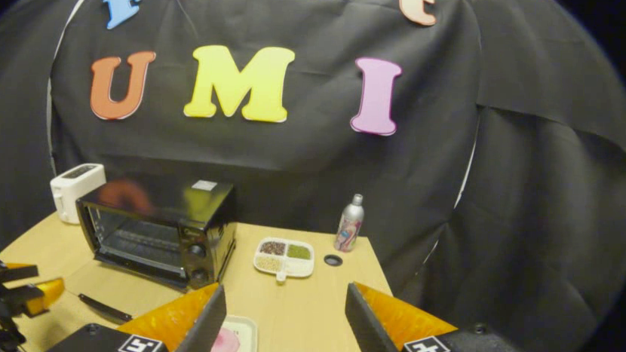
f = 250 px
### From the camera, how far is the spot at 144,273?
approx. 40.4 centimeters

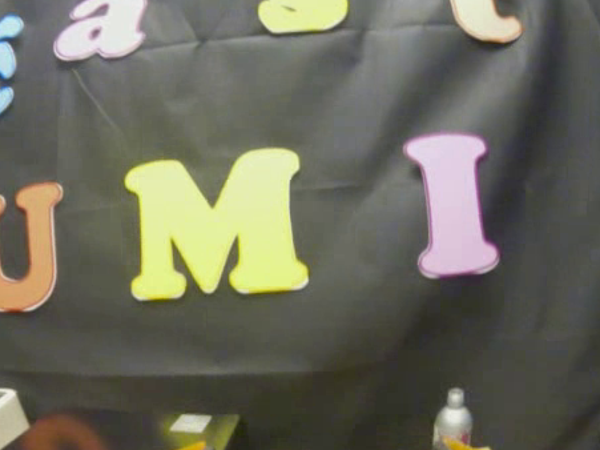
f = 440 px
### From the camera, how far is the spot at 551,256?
approx. 75.2 centimeters

